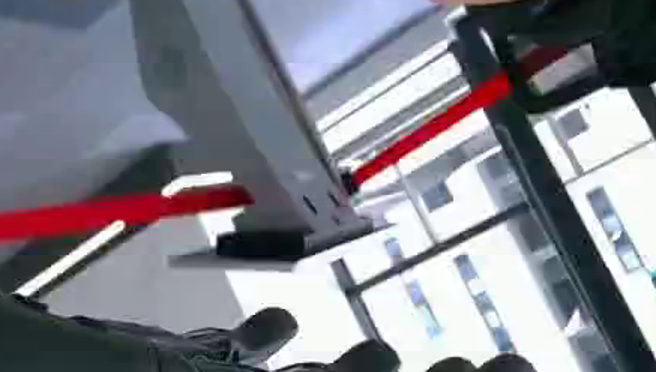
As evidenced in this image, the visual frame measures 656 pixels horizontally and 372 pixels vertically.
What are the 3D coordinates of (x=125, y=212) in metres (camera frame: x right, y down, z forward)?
(-0.350, 0.047, 1.146)

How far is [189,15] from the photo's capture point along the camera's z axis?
142.7 centimetres

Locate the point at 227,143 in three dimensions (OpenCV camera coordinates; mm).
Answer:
(-212, -90, 1405)

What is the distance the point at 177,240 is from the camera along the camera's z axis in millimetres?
3502

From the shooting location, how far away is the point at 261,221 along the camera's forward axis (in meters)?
1.388

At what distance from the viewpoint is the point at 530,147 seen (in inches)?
134.80

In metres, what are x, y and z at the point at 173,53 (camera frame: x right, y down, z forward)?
(-0.337, -0.290, 1.458)

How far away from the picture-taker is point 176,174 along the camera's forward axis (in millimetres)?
3509

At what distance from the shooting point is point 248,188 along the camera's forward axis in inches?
54.80

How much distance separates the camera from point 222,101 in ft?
4.590

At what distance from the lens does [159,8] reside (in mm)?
1466

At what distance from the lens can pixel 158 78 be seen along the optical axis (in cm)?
148.6
